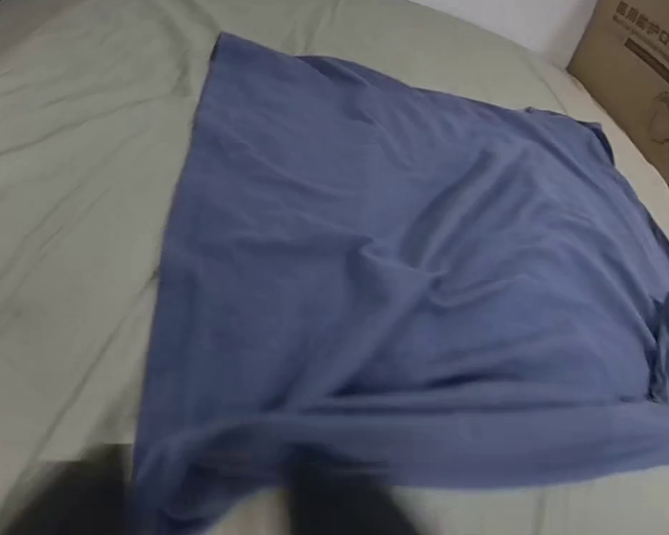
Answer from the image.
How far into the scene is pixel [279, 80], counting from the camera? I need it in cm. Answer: 38.2
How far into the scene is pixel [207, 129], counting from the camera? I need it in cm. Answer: 30.4
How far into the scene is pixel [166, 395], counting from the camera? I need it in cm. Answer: 16.7
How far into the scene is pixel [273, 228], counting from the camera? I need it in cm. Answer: 25.4
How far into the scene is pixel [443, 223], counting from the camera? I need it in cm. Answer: 30.4
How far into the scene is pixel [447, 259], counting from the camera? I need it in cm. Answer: 28.5
